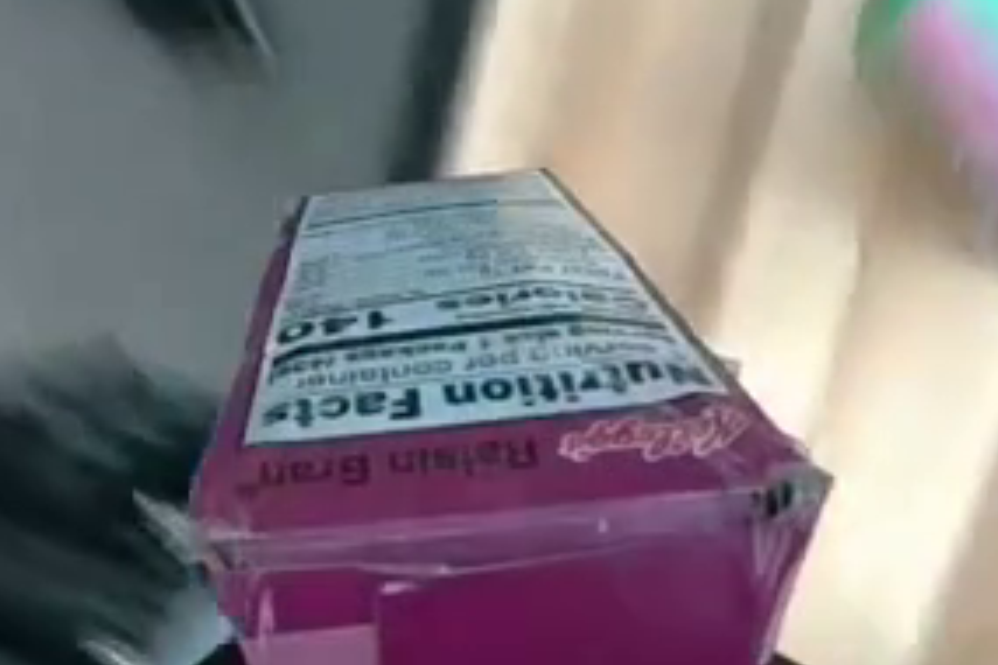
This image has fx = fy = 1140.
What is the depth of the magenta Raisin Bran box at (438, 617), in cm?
7.2
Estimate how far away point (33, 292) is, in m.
0.46
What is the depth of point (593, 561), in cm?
7.1
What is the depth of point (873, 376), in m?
0.35
